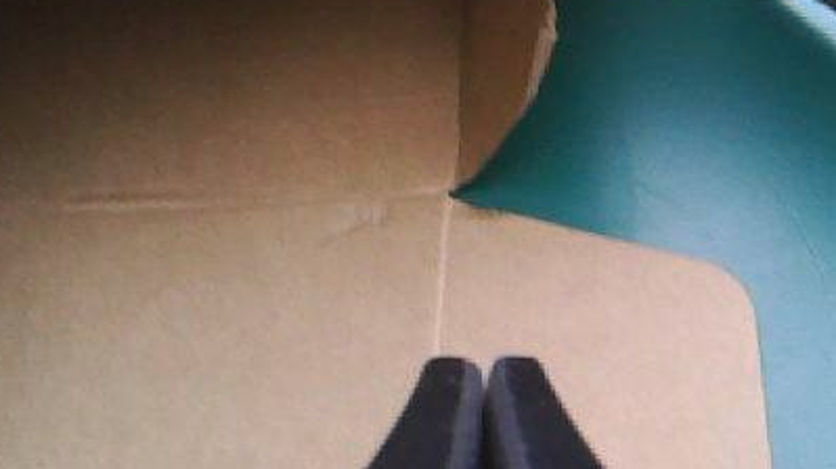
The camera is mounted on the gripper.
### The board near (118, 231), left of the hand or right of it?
Left.

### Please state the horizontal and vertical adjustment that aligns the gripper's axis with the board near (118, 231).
12.3 centimetres left; 7.7 centimetres down.

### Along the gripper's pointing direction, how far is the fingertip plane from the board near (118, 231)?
22.2 centimetres.

